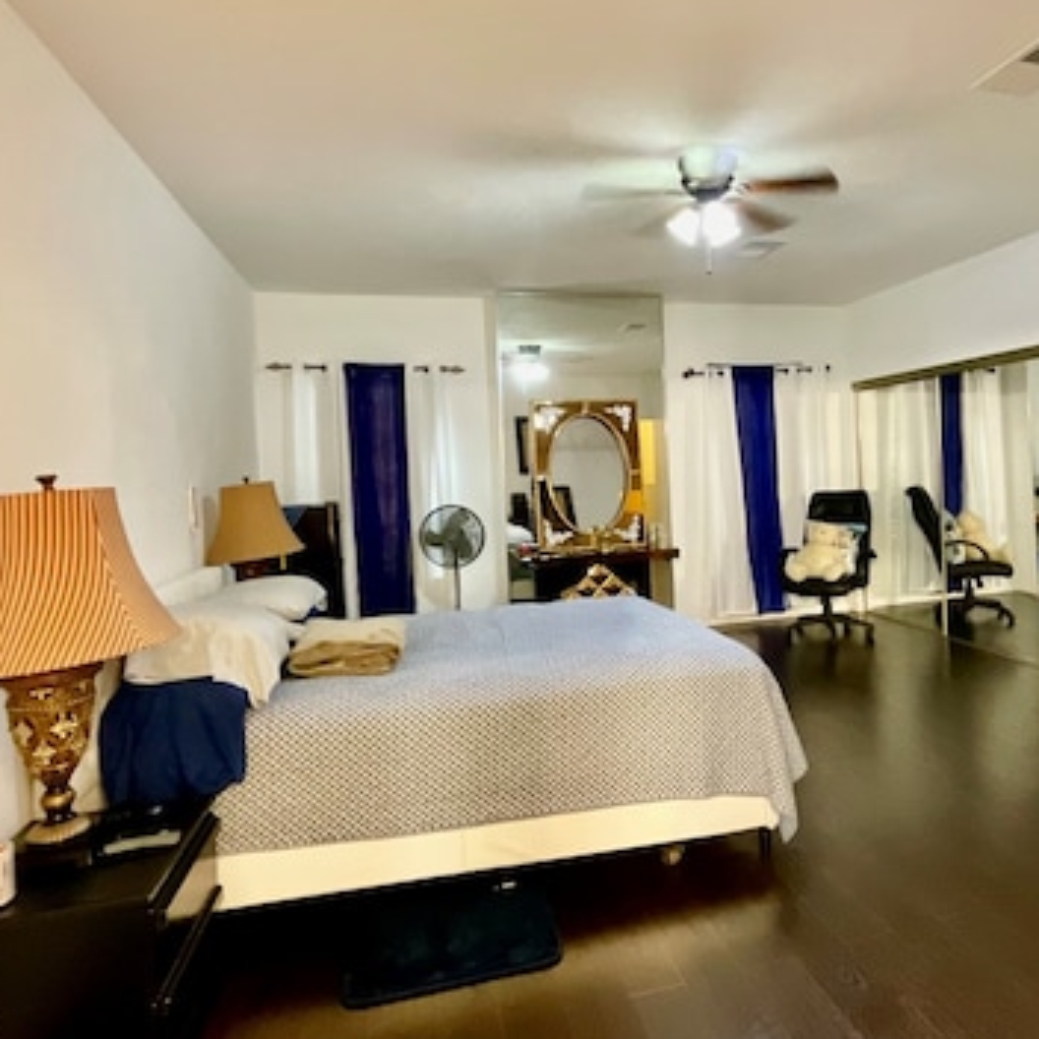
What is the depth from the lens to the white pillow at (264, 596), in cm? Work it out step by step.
Opposite edges: (227, 584), (325, 609)
Physical span across the line of sight ≈ 35.3 cm
Span in the image = √((325 - 227)² + (609 - 584)²) = 101 px
Focal length ≈ 820 px
Distance from the camera = focal length · physical span / span in the image = 820 · 35.3 / 101 = 286.6 cm
